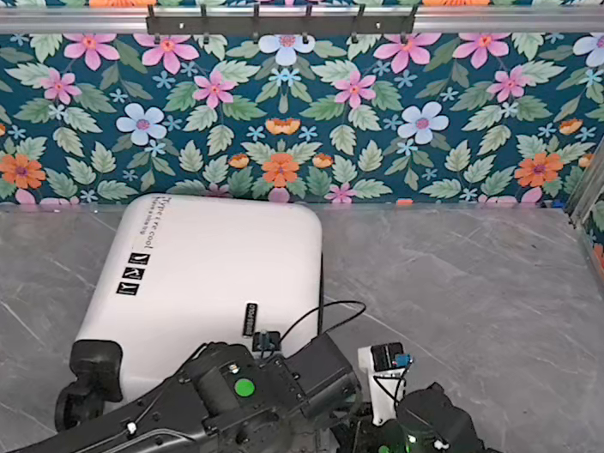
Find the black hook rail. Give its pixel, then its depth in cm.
(204, 27), 93.5 cm
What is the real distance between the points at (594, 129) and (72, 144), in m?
0.937
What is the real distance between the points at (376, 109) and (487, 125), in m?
0.206
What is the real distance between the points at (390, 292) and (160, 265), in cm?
42.2
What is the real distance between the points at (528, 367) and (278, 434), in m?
0.641
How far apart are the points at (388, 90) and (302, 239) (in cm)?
34.0
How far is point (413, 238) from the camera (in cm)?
118.7
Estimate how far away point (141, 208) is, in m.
0.944
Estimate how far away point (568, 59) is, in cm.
101.6
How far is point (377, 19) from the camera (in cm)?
92.6
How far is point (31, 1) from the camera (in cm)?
93.3
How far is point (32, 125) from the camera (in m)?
1.110
